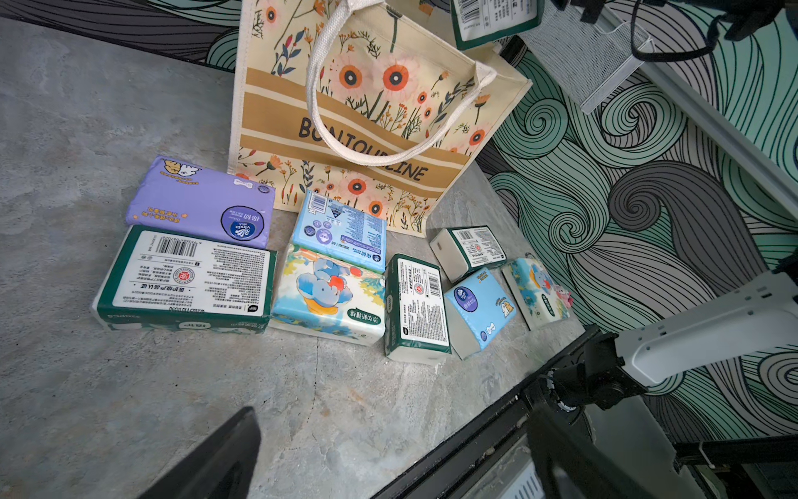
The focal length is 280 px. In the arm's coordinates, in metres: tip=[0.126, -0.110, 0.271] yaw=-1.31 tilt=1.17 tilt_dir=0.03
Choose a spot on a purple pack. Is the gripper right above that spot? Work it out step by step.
Purple pack: pixel (192, 200)
Going straight down, the gripper lands at: (270, 456)
Offset right in the picture ≈ -0.149 m
Offset up in the picture ≈ 0.222 m
Picture right, in the arm's axes = (cos(yaw), sin(yaw)) = (cos(-1.31), sin(-1.31)) = (0.258, -0.966)
Picture up, in the arm's axes = (-sin(yaw), cos(yaw)) = (0.966, 0.258)
Move = offset right × picture right + offset up × picture up = -0.149 × (0.258, -0.966) + 0.222 × (0.966, 0.258) = (0.176, 0.201) m
New position = tip + move = (0.126, -0.110) + (0.176, 0.201) = (0.302, 0.091) m
Length of the move = √(0.176² + 0.201²) = 0.267 m
Lined up (within 0.02 m)? 0.267 ≥ 0.02, so no
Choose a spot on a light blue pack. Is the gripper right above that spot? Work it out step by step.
Light blue pack: pixel (336, 231)
Going straight down, the gripper lands at: (270, 456)
Offset right in the picture ≈ 0.020 m
Offset up in the picture ≈ 0.246 m
Picture right, in the arm's axes = (cos(yaw), sin(yaw)) = (cos(-1.31), sin(-1.31)) = (0.258, -0.966)
Picture up, in the arm's axes = (-sin(yaw), cos(yaw)) = (0.966, 0.258)
Move = offset right × picture right + offset up × picture up = 0.020 × (0.258, -0.966) + 0.246 × (0.966, 0.258) = (0.243, 0.044) m
New position = tip + move = (0.126, -0.110) + (0.243, 0.044) = (0.369, -0.066) m
Length of the move = √(0.243² + 0.044²) = 0.247 m
Lined up (within 0.02 m)? 0.247 ≥ 0.02, so no
